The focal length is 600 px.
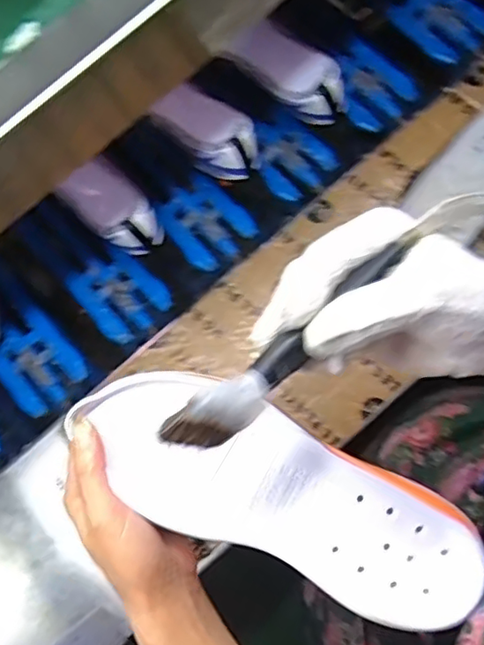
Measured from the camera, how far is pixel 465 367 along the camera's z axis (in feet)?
1.08

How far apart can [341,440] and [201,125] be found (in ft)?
1.28

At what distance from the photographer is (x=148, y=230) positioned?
2.232 feet

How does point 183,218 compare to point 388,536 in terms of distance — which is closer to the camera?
point 388,536

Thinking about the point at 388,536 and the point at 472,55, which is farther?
the point at 472,55

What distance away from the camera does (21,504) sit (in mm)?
672

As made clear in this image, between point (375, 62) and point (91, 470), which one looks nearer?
point (91, 470)

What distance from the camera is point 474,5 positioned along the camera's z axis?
773 mm

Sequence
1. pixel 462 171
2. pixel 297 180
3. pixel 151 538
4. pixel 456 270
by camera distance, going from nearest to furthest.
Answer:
pixel 456 270, pixel 151 538, pixel 462 171, pixel 297 180

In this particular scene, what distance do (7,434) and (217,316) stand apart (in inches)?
15.35

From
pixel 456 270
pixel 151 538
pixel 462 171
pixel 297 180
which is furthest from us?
pixel 297 180

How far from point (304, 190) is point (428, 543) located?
0.51 meters

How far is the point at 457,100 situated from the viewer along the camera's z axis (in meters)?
0.73

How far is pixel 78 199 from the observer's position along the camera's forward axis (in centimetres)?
69.5

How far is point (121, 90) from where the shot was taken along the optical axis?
76.9cm

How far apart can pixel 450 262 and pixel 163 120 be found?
491 millimetres

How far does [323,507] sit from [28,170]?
22.11 inches

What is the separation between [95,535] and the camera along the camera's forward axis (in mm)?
330

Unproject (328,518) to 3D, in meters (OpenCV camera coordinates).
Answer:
(0.053, 0.120, 0.365)

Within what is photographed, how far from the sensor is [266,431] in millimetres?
367

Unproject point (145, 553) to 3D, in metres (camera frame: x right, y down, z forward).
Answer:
(-0.055, 0.133, 0.337)

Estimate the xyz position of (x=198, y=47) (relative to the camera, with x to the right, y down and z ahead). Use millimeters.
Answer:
(-53, -334, 744)

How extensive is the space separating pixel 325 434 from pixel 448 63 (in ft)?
1.60
